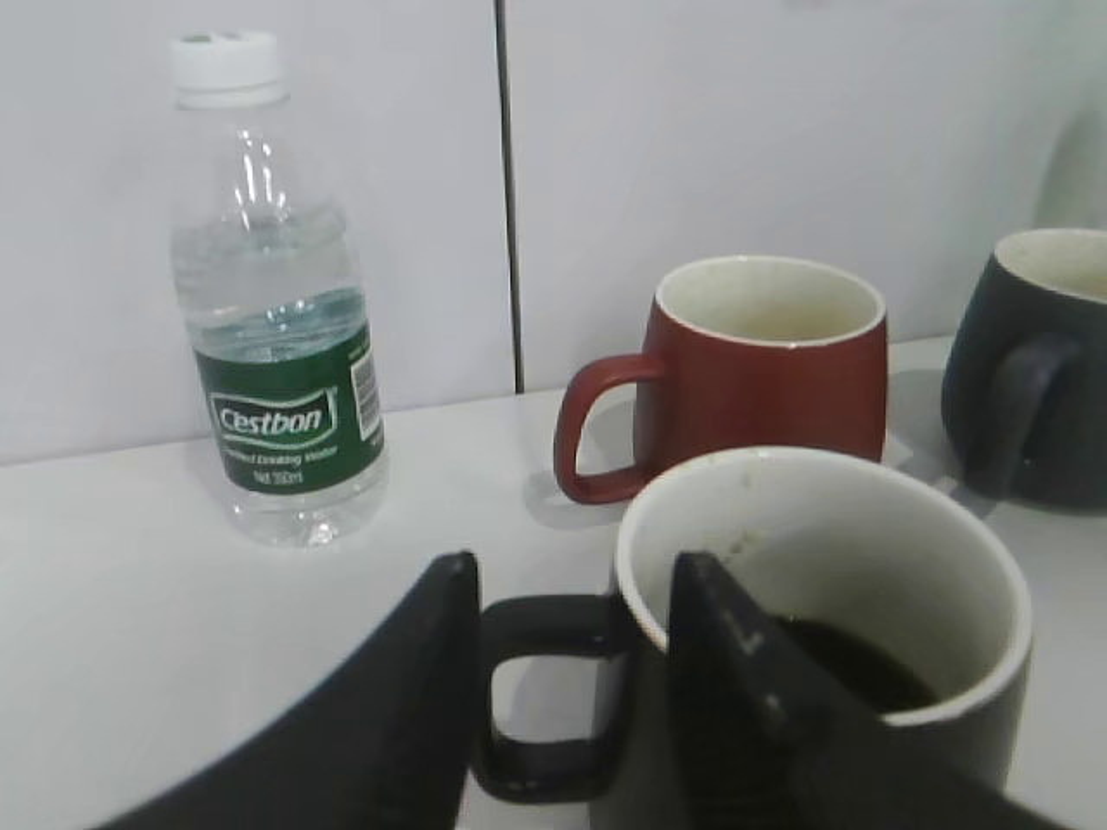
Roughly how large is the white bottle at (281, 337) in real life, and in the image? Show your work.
Actual size ≈ 17.2 cm
Edge pixels: (206, 35), (332, 538)
Apparent size = √((332 − 206)² + (538 − 35)²) = 519 px
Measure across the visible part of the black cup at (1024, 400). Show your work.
Actual size ≈ 10.8 cm
Edge pixels: (1024, 232), (1024, 497)
Apparent size = 497 − 232 = 265 px
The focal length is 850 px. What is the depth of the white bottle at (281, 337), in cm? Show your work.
Depth = focal length × actual size ÷ apparent size = 850 × 17.2 ÷ 519 = 28.2 cm
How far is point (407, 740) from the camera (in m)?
0.075
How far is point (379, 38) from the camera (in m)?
0.328
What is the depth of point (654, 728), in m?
0.159
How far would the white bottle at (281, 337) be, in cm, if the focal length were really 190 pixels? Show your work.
Depth = focal length × actual size ÷ apparent size = 190 × 17.2 ÷ 519 = 6.3 cm
